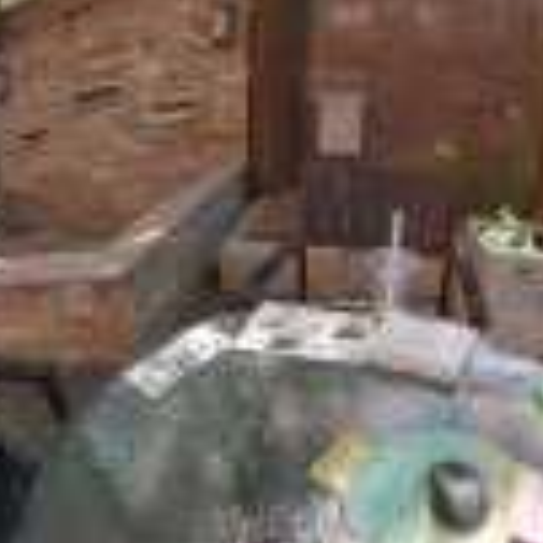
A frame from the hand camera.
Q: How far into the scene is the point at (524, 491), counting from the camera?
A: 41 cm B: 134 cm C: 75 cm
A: A
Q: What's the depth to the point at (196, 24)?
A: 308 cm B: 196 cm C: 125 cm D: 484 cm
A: A
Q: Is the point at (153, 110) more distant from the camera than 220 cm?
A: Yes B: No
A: A
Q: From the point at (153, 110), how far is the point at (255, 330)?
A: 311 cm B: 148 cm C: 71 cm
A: A
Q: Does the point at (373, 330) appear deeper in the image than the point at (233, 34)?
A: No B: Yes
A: A
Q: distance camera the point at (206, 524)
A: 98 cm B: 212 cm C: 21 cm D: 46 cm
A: D
